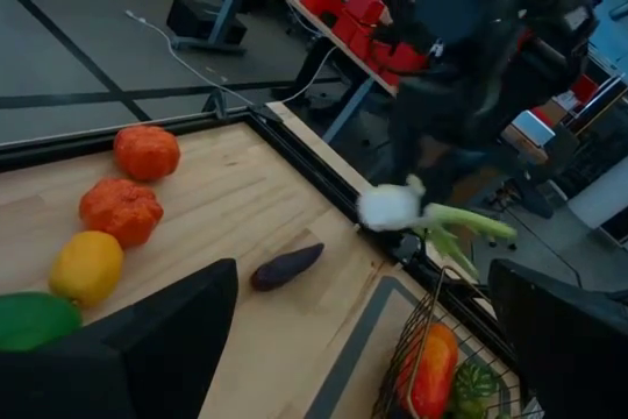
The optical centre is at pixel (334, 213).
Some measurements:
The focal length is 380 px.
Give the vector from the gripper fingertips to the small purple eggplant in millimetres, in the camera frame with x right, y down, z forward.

(-74, 53, 397)

